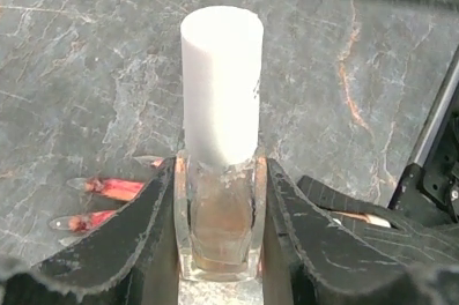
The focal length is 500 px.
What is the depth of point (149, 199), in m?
0.110
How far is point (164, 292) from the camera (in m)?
0.090
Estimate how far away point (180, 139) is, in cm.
43.4
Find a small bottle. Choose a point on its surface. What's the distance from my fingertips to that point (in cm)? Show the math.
Where the fingertips would meet: at (222, 170), depth ≈ 14.9 cm
Small bottle: at (219, 180), depth ≈ 11.1 cm
Ahead = object depth - fingertip depth = 11.1 - 14.9 = -3.8 cm
Right of the fingertips ≈ 0.0 cm
Down from the fingertips ≈ -0.2 cm
Straight-line distance = √(ahead² + right² + down²) = √((-3.8)² + 0.0² + (-0.2)²) = 3.8 cm
